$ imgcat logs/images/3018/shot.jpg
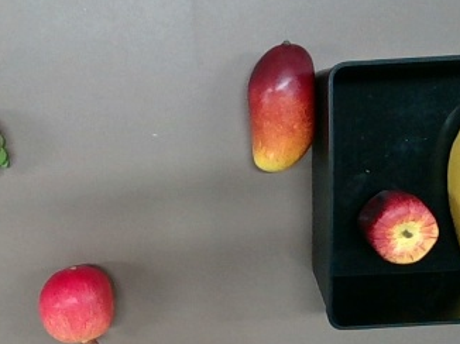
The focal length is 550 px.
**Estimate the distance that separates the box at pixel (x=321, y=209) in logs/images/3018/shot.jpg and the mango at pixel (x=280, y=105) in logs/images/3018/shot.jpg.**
The distance is about 11.0 cm.

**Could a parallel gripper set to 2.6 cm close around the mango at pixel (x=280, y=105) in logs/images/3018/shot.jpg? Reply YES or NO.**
NO

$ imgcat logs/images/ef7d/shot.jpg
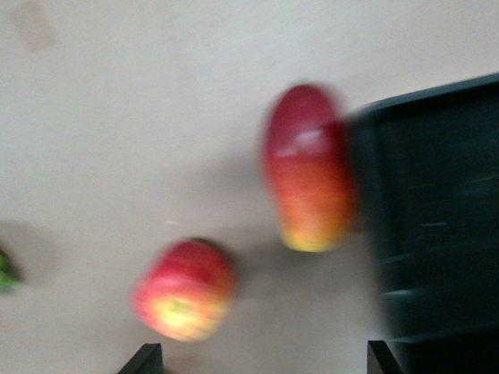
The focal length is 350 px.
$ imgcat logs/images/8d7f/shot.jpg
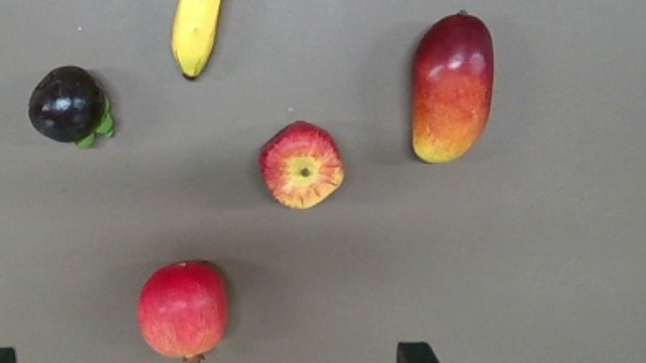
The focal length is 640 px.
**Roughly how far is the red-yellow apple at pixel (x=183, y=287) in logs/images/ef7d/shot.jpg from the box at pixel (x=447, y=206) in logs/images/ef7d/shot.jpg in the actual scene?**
About 21.6 cm, straight-line.

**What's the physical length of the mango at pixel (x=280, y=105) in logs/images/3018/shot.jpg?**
I'd put the mango at pixel (x=280, y=105) in logs/images/3018/shot.jpg at 11.8 cm.

